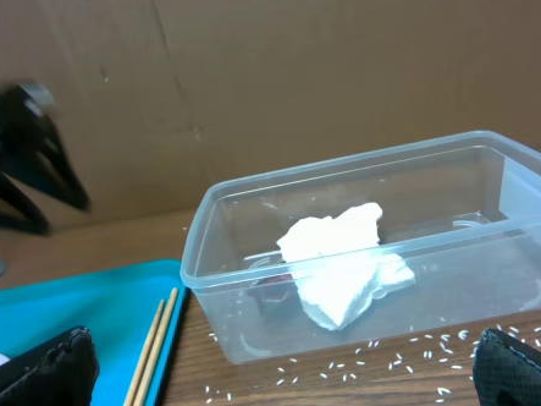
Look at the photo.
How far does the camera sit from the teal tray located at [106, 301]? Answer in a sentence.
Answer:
The teal tray located at [106, 301] sits about 45.6cm away.
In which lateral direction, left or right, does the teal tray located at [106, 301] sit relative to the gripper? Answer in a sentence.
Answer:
That's left.
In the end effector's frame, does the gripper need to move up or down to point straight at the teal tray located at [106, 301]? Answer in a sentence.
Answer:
For pointing at the teal tray located at [106, 301], the required vertical shift in gripper coordinates is down.
